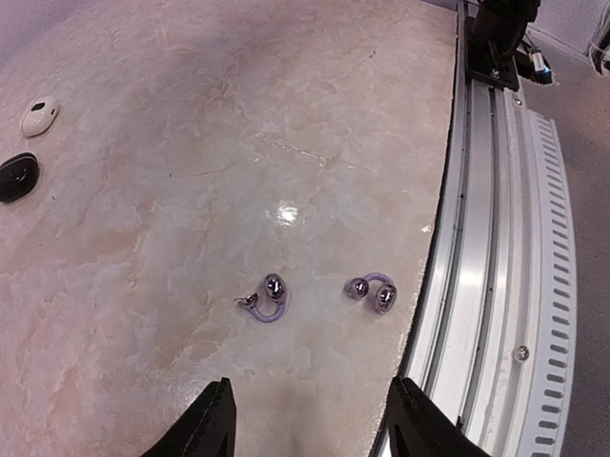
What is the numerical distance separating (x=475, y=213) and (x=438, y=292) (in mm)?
75

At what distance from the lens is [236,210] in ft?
0.759

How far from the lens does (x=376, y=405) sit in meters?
0.169

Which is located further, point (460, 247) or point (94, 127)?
point (94, 127)

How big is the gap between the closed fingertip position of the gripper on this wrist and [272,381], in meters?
0.090

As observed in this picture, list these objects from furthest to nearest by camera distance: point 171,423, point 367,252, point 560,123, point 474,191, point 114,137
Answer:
point 560,123 > point 114,137 > point 474,191 > point 367,252 > point 171,423

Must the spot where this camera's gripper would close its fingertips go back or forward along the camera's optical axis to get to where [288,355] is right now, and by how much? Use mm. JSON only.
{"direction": "forward", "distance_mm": 89}

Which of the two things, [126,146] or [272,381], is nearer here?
[272,381]

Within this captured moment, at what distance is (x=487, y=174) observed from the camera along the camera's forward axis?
0.256 meters

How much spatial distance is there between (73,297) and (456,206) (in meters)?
0.287

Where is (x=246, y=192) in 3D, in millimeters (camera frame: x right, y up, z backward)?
(-43, 26, -240)

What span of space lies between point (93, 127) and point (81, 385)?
241 millimetres

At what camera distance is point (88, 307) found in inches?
7.48

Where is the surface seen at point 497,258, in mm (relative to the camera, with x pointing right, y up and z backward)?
(137, -21, -216)

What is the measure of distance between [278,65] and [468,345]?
12.24 inches

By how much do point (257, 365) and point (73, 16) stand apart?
71.1cm

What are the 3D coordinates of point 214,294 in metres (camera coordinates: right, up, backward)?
(-0.056, -0.040, -0.200)

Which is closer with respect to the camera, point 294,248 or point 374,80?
point 294,248

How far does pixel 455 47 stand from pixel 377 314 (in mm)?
376

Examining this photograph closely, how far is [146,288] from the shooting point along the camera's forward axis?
20.0 cm

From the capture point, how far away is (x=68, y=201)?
9.18 inches

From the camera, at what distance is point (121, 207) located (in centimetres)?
23.1

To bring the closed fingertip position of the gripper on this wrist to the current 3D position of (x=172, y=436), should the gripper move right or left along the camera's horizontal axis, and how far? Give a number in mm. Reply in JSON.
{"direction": "left", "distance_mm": 32}

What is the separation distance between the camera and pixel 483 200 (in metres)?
0.242

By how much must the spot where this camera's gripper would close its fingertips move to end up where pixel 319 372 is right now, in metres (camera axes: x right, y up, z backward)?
(0.006, -0.030, -0.084)

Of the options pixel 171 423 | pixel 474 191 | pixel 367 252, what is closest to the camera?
pixel 171 423

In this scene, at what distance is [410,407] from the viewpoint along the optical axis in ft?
0.242
